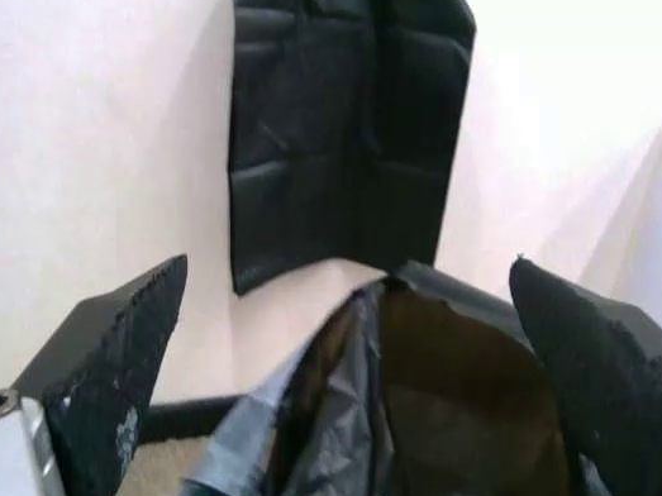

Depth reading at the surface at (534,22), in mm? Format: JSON {"value_mm": 597}
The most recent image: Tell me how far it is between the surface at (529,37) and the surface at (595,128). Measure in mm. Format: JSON {"value_mm": 190}
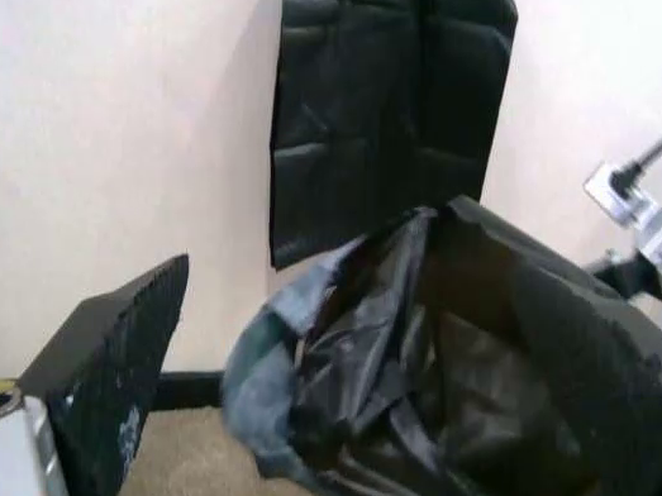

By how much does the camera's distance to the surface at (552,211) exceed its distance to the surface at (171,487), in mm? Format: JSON {"value_mm": 168}
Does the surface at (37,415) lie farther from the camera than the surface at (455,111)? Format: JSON {"value": false}
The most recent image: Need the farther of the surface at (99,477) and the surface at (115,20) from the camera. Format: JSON {"value": "surface at (115,20)"}
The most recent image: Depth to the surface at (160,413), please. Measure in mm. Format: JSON {"value_mm": 604}
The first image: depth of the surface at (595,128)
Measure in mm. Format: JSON {"value_mm": 687}
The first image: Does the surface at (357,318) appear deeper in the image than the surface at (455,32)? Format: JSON {"value": false}
